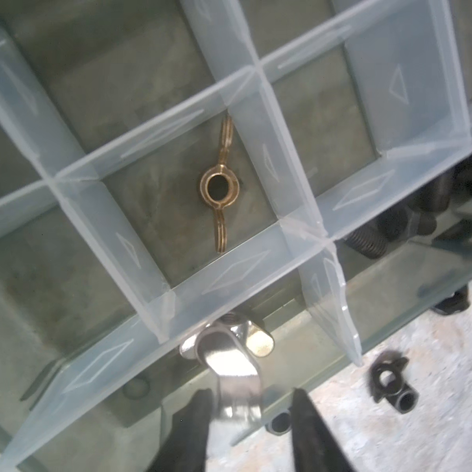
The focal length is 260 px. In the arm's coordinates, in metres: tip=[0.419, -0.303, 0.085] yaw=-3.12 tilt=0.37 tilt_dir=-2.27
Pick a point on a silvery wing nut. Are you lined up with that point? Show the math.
Silvery wing nut: at (231, 364)
Going straight down, the gripper lands at: (229, 349)
Error right in the image ≈ 0.001 m
Error up in the image ≈ -0.007 m
Image right, in the arm's axes = (cos(yaw), sin(yaw)) = (cos(-3.12), sin(-3.12)) = (-1.000, -0.022)
Image up, in the arm's axes = (-sin(yaw), cos(yaw)) = (0.022, -1.000)
Move = error right × image right + error up × image up = 0.001 × (-1.000, -0.022) + (-0.007) × (0.022, -1.000) = (-0.001, 0.007) m
Goal = tip + move = (0.419, -0.303) + (-0.001, 0.007) = (0.418, -0.296) m
Length of the move = √((-0.001)² + 0.007²) = 0.007 m
Lined up (within 0.02 m)? 0.007 < 0.02, so yes
